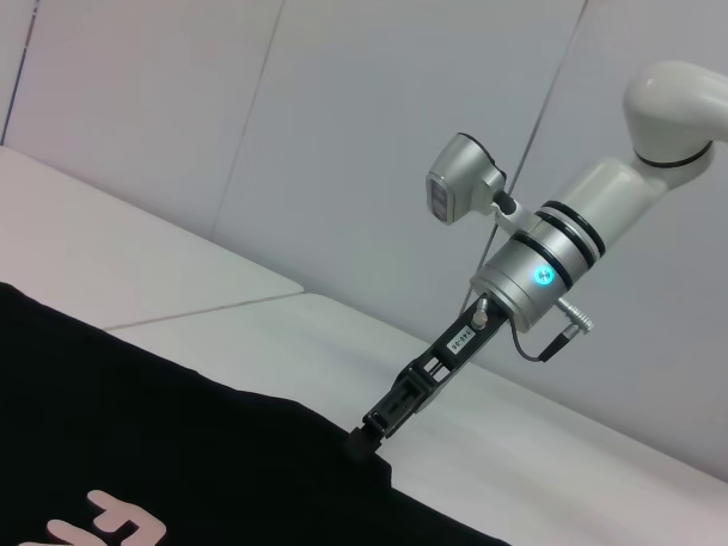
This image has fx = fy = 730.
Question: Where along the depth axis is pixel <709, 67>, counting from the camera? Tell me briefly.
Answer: Somewhere near 738 millimetres.

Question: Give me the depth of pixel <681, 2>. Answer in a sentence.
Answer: The camera is 738 millimetres from pixel <681, 2>.

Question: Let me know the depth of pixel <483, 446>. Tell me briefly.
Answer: 632 millimetres or so.

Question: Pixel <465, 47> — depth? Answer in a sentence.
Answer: Pixel <465, 47> sits about 820 millimetres away.

